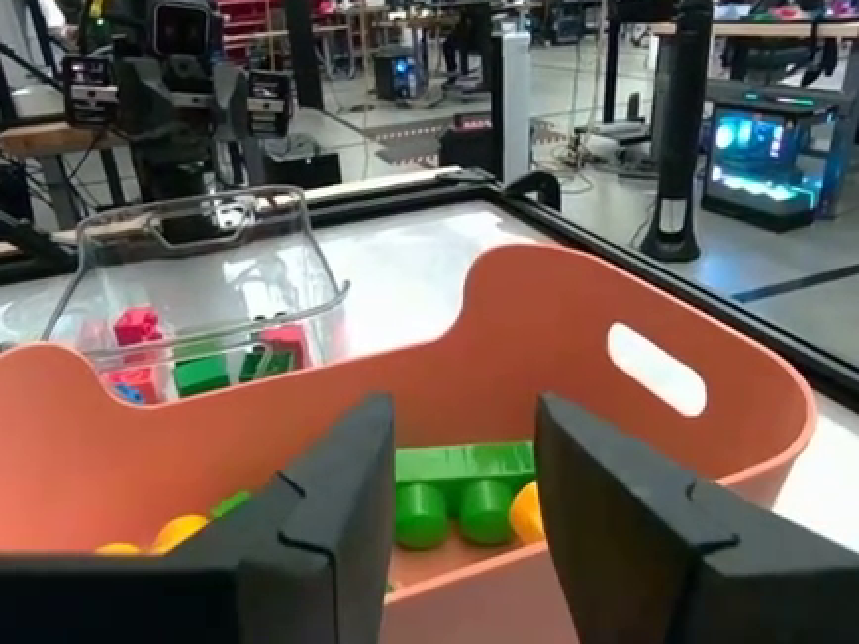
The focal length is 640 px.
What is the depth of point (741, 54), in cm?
335.4
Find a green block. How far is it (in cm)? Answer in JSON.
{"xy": [200, 375], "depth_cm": 40.7}
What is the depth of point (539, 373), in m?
0.32
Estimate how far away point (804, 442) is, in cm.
16.7
